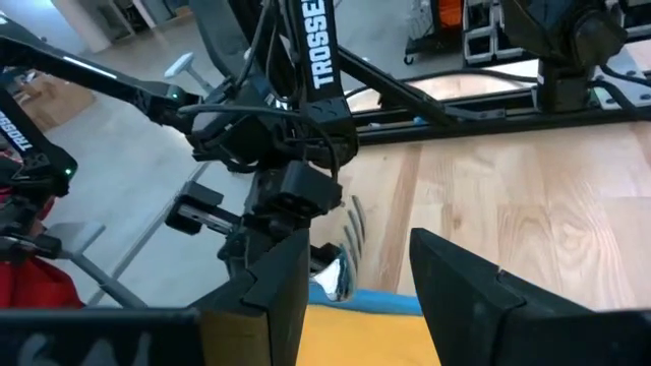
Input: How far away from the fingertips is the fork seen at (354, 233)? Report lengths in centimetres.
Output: 29.2
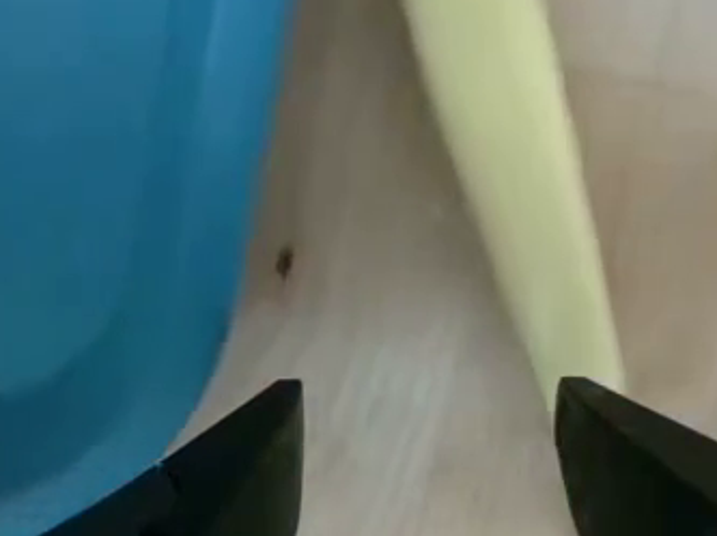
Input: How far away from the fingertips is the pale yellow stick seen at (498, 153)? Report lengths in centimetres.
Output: 4.1
